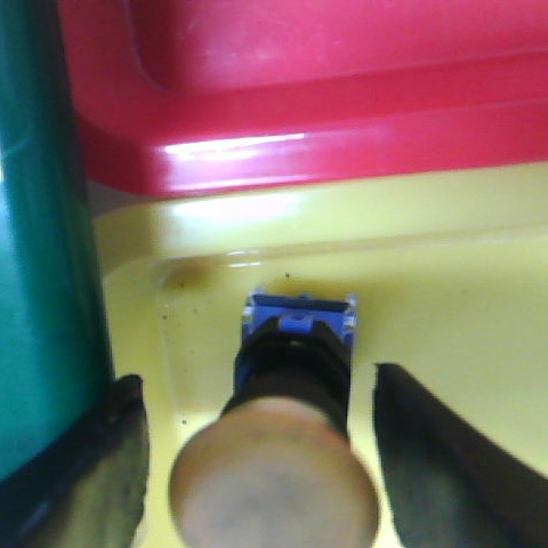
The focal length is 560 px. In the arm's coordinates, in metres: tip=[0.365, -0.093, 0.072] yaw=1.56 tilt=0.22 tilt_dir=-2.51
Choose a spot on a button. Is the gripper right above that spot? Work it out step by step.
Button: pixel (287, 457)
Going straight down, the gripper lands at: (269, 415)
Offset right in the image ≈ 0.006 m
Offset up in the image ≈ 0.001 m
Image right, in the arm's axes = (cos(yaw), sin(yaw)) = (cos(1.56), sin(1.56)) = (0.011, 1.000)
Image up, in the arm's axes = (-sin(yaw), cos(yaw)) = (-1.000, 0.011)
Move = offset right · image right + offset up · image up = 0.006 · (0.011, 1.000) + 0.001 · (-1.000, 0.011) = (-0.001, 0.006) m
Target = tip + move = (0.365, -0.093) + (-0.001, 0.006) = (0.364, -0.087) m
Length of the move = √((-0.001)² + 0.006²) = 0.006 m
Lined up (within 0.02 m)? 0.006 < 0.02, so yes
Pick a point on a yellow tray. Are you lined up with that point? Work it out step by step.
Yellow tray: pixel (486, 309)
Going straight down, the gripper lands at: (269, 415)
Offset right in the image ≈ 0.058 m
Offset up in the image ≈ 0.006 m
Image right, in the arm's axes = (cos(yaw), sin(yaw)) = (cos(1.56), sin(1.56)) = (0.011, 1.000)
Image up, in the arm's axes = (-sin(yaw), cos(yaw)) = (-1.000, 0.011)
Move = offset right · image right + offset up · image up = 0.058 · (0.011, 1.000) + 0.006 · (-1.000, 0.011) = (-0.005, 0.058) m
Target = tip + move = (0.365, -0.093) + (-0.005, 0.058) = (0.360, -0.035) m
Length of the move = √((-0.005)² + 0.058²) = 0.058 m
Lined up (within 0.02 m)? 0.058 ≥ 0.02, so no
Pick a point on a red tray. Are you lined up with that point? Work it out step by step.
Red tray: pixel (349, 103)
Going straight down, the gripper lands at: (269, 415)
Offset right in the image ≈ 0.017 m
Offset up in the image ≈ 0.065 m
Image right, in the arm's axes = (cos(yaw), sin(yaw)) = (cos(1.56), sin(1.56)) = (0.011, 1.000)
Image up, in the arm's axes = (-sin(yaw), cos(yaw)) = (-1.000, 0.011)
Move = offset right · image right + offset up · image up = 0.017 · (0.011, 1.000) + 0.065 · (-1.000, 0.011) = (-0.065, 0.018) m
Target = tip + move = (0.365, -0.093) + (-0.065, 0.018) = (0.300, -0.075) m
Length of the move = √((-0.065)² + 0.018²) = 0.067 m
Lined up (within 0.02 m)? 0.067 ≥ 0.02, so no
